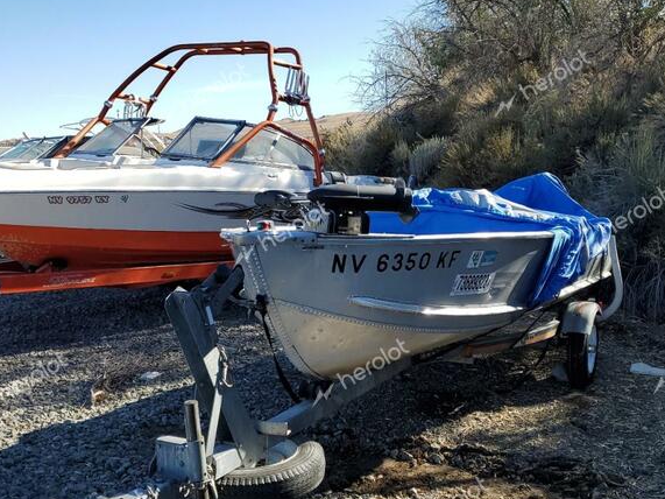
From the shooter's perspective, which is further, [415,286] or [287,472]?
[415,286]

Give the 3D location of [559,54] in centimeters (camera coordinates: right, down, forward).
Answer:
(453, -388, 1372)

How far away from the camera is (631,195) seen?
7.92 m

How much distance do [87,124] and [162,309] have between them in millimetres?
2465

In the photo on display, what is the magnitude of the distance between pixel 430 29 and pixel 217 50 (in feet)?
33.2

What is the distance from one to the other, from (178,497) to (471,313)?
216 centimetres

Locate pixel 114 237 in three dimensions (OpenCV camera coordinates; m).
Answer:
(-2.26, -0.12, 7.31)

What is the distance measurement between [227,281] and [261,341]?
10.9 ft

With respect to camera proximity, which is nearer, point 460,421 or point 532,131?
point 460,421

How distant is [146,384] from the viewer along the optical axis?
215 inches

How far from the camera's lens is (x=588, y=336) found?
16.3ft

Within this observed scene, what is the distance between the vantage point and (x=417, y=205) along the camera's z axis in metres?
4.61

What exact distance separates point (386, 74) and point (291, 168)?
36.1ft

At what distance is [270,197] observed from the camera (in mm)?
3759

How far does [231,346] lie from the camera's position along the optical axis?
20.7 ft

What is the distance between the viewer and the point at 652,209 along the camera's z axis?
751cm

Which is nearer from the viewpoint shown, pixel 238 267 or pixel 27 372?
pixel 238 267

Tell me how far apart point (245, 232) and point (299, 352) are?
2.35ft

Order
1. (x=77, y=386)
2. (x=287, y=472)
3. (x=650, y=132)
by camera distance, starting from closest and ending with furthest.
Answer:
(x=287, y=472) → (x=77, y=386) → (x=650, y=132)

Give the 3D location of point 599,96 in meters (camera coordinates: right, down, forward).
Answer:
(4.04, -2.32, 10.37)

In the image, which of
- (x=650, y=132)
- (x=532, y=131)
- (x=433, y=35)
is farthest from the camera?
(x=433, y=35)

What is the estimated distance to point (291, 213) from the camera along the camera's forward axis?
3903 mm

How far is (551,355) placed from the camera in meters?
5.97
